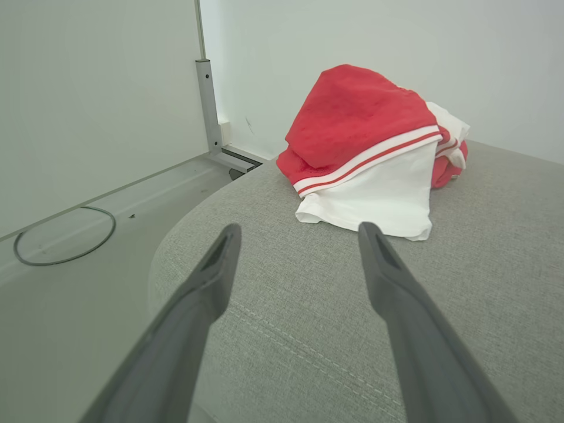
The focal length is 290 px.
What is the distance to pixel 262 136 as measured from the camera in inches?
41.02

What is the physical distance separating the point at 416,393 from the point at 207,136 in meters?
1.088

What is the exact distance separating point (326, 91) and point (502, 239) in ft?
0.739

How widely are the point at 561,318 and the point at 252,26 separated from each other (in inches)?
38.57

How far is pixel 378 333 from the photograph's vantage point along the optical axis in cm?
20.3

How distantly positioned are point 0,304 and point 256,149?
2.724 feet

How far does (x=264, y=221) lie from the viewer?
300mm

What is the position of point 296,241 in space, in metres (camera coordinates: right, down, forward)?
(0.014, 0.029, 0.275)

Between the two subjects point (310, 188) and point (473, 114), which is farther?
point (473, 114)

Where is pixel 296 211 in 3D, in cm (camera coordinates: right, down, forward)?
(1.5, 0.0, 28.8)

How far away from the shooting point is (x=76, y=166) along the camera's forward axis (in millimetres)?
733

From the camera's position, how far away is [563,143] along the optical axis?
0.551 meters

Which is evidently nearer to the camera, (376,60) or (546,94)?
(546,94)

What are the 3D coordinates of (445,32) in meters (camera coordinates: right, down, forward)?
(0.354, -0.388, 0.601)

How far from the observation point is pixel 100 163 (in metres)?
0.780

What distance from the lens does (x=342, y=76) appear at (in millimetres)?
295

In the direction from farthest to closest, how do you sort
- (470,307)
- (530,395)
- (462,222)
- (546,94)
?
(546,94) → (462,222) → (470,307) → (530,395)

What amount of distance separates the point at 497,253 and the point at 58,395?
2.180 ft

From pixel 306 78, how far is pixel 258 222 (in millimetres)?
681

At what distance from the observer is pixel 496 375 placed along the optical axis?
0.174m

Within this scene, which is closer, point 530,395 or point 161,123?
point 530,395

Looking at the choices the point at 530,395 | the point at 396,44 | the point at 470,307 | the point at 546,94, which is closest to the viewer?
the point at 530,395

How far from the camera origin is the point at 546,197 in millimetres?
305
